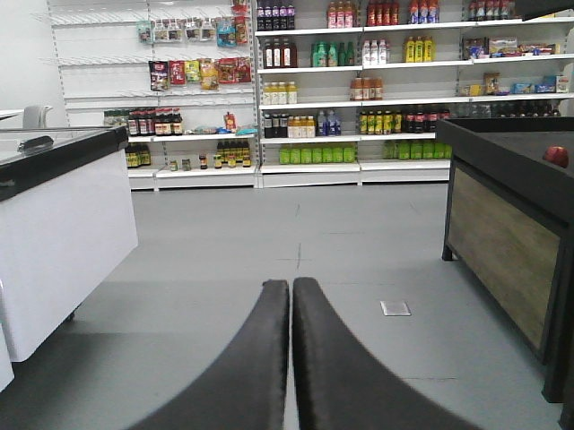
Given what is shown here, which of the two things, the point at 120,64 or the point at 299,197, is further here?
the point at 120,64

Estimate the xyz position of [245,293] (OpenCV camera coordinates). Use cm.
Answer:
(-19.1, 45.1, 216.1)

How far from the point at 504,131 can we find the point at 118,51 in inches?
134.14

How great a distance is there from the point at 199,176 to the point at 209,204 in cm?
51.7

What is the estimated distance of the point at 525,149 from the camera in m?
1.762

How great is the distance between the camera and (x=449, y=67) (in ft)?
13.239

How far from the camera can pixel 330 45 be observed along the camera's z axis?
3.850 meters

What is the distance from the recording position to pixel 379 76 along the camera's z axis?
408.0cm

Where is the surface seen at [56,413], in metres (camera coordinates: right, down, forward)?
(-0.738, 0.689, 1.449)

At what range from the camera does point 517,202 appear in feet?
5.029

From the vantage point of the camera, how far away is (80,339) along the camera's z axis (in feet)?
6.094

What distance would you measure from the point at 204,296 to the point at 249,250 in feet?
1.917

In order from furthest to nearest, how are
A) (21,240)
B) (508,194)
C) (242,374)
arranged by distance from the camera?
(508,194), (21,240), (242,374)

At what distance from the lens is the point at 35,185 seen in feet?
4.032

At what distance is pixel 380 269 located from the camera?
2.360m

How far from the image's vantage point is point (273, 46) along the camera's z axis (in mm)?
3810

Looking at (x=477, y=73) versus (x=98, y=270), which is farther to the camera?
(x=477, y=73)

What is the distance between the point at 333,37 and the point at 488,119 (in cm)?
214.5

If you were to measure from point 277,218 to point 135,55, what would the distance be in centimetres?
219.5

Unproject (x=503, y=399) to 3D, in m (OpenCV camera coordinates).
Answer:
(0.698, 0.636, 1.424)

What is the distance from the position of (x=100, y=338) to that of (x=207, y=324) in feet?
1.423

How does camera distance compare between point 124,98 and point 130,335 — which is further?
point 124,98

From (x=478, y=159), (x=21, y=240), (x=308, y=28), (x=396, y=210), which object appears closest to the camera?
(x=21, y=240)
